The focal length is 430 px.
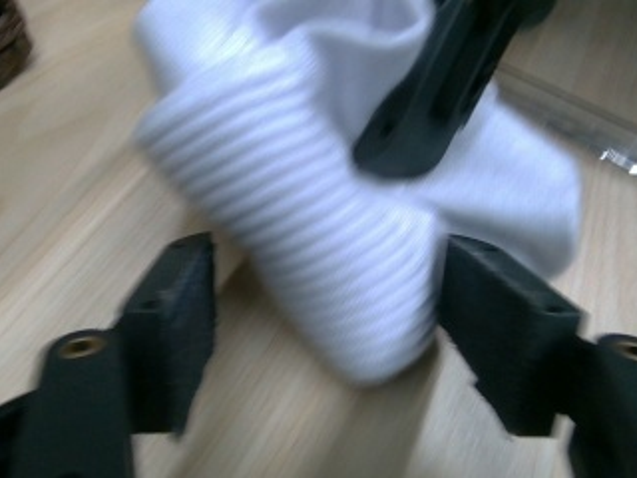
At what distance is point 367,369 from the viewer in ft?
0.317

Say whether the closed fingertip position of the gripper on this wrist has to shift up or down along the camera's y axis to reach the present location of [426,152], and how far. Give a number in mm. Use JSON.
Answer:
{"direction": "up", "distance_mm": 26}

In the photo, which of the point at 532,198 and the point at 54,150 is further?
the point at 54,150

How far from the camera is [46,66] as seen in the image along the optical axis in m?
0.140

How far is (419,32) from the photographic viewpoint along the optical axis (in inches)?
3.02

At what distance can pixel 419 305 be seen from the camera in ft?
0.285

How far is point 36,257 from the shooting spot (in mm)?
108

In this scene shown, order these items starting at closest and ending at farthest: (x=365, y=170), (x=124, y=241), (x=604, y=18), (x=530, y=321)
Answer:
(x=530, y=321), (x=365, y=170), (x=124, y=241), (x=604, y=18)

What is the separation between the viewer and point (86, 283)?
0.107 m

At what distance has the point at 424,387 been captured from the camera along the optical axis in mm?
106

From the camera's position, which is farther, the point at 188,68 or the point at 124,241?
the point at 124,241

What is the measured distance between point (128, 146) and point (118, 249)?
0.117 ft

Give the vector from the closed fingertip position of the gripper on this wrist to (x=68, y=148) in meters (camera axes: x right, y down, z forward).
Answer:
(-0.078, -0.035, 0.012)

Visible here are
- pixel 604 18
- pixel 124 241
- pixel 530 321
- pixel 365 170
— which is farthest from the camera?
pixel 604 18

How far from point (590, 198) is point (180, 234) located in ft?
0.417

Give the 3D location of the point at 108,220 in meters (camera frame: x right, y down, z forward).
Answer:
(-0.058, -0.005, 0.116)

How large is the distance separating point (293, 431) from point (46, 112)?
121mm

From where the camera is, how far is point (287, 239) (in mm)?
84

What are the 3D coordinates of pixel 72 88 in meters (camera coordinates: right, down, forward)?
(-0.081, -0.050, 0.137)

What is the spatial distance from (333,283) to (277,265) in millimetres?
12

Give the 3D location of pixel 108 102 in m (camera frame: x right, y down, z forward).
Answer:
(-0.068, -0.044, 0.136)

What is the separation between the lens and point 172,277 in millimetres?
72

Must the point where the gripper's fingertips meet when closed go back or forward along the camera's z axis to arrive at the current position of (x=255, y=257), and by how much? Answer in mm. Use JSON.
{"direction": "back", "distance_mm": 25}

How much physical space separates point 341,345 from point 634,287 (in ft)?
0.299

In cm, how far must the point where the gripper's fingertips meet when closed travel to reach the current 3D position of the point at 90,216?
6.7

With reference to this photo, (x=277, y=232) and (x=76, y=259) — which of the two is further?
(x=76, y=259)

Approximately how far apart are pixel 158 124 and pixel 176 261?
2.5cm
